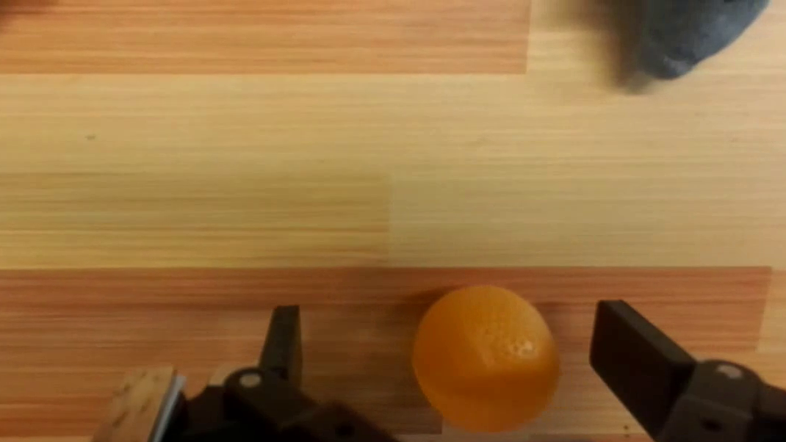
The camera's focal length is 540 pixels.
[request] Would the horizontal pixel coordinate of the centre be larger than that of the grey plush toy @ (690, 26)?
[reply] no
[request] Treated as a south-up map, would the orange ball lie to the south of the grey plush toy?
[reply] no
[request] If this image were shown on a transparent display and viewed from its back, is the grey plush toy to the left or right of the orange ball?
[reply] left
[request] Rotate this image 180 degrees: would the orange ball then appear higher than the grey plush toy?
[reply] yes
